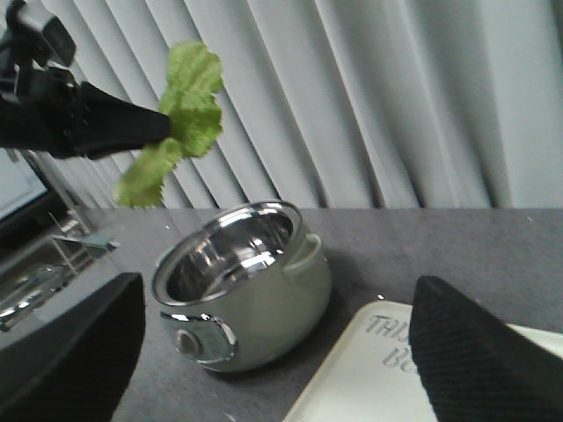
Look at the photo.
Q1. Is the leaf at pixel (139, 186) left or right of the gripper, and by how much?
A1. Close to 11.6 centimeters left.

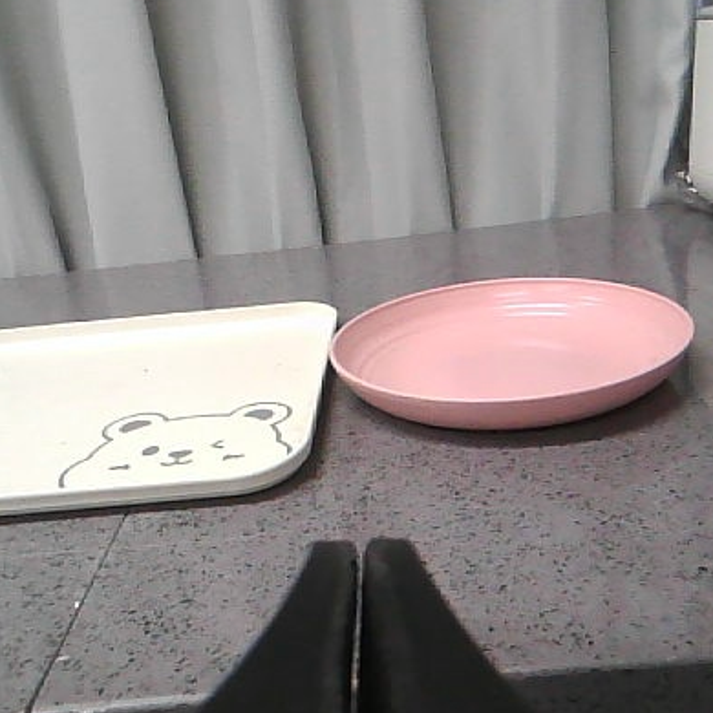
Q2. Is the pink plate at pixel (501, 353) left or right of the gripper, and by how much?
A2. Close to 8.7 centimeters right.

